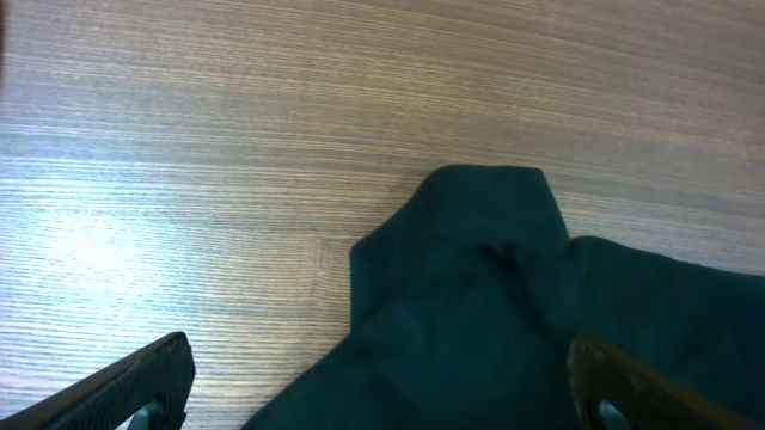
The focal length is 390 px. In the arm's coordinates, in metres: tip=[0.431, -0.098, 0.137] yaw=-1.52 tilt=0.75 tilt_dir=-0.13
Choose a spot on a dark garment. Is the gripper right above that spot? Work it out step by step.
Dark garment: pixel (479, 290)
Going straight down, the gripper lands at: (342, 336)
Error right in the image ≈ 0.085 m
Error up in the image ≈ 0.028 m
Image right, in the arm's axes = (cos(yaw), sin(yaw)) = (cos(-1.52), sin(-1.52)) = (0.051, -0.999)
Image up, in the arm's axes = (-sin(yaw), cos(yaw)) = (0.999, 0.051)
Move = error right × image right + error up × image up = 0.085 × (0.051, -0.999) + 0.028 × (0.999, 0.051) = (0.032, -0.083) m
Target = tip + move = (0.431, -0.098) + (0.032, -0.083) = (0.463, -0.181) m
Length of the move = √(0.032² + (-0.083)²) = 0.089 m
Lined up (within 0.02 m)? 0.089 ≥ 0.02, so no
